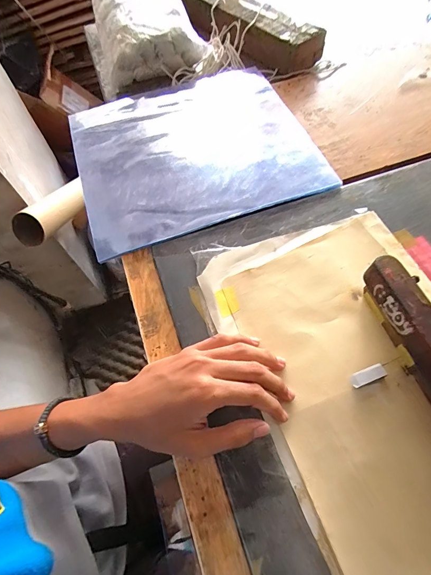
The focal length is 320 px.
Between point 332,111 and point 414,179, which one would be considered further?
point 332,111

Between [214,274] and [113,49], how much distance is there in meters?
0.439

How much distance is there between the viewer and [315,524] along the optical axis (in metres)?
0.254

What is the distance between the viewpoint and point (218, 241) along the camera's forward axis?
376 millimetres

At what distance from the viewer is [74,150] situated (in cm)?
47.1

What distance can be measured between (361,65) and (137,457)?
72.1 cm

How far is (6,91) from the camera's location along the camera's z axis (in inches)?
35.22

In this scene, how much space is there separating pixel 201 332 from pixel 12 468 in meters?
0.228

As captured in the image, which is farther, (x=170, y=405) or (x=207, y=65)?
(x=207, y=65)

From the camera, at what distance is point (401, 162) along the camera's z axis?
429 millimetres

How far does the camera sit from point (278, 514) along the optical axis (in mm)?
260

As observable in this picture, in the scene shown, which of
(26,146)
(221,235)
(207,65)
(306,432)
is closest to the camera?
(306,432)

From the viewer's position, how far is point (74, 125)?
19.02 inches

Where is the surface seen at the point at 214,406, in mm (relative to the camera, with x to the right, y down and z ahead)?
(-1, 92, 253)

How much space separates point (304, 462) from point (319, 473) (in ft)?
0.046

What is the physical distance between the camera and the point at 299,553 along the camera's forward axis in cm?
24.7

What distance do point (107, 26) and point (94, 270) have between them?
2.450 feet

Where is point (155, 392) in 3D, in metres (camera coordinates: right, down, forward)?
(-0.049, 0.086, 0.266)

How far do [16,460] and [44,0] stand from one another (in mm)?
1562

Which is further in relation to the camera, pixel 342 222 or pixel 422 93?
pixel 422 93

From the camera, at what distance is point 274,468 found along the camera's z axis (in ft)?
0.899

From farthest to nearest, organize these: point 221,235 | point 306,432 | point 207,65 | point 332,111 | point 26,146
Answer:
point 26,146 > point 207,65 > point 332,111 > point 221,235 > point 306,432

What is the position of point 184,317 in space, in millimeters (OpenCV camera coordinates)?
(-32, 31, 341)
